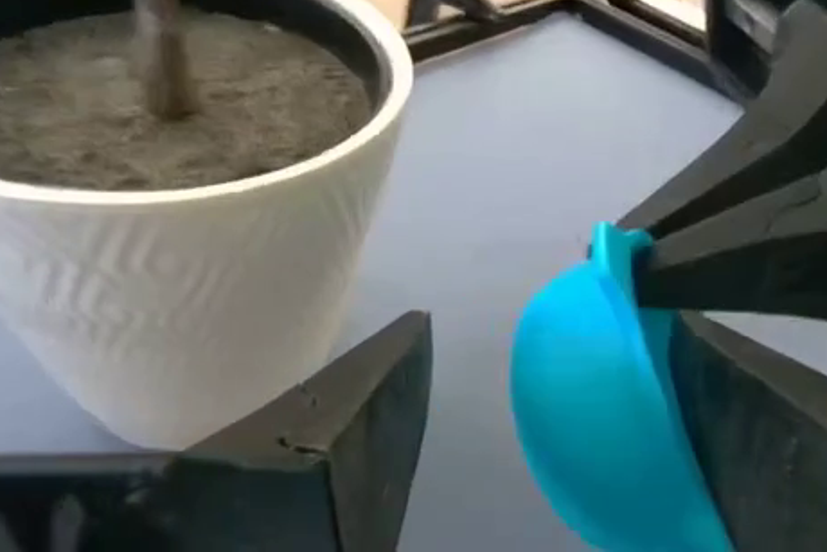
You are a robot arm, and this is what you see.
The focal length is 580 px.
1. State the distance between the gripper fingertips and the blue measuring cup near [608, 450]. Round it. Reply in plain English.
Roughly 2cm.
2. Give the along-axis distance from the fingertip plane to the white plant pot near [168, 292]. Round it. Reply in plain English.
2cm in the pointing direction.
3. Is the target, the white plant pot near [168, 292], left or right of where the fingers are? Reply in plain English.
Left!
